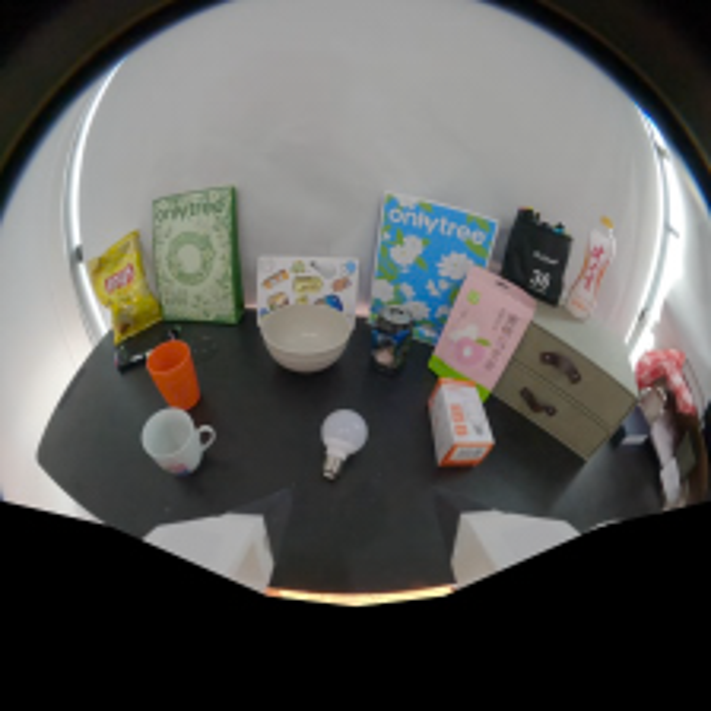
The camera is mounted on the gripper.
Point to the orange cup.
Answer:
176,372
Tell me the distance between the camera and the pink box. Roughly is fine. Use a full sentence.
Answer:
From the viewpoint of this photo, the pink box is 0.42 m away.
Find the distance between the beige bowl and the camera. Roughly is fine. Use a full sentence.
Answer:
The beige bowl has a depth from the camera of 0.52 m.
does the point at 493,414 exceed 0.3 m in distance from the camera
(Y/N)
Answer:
Y
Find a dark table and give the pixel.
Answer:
382,509
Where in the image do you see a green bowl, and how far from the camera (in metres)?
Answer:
The camera can't see the green bowl from here.
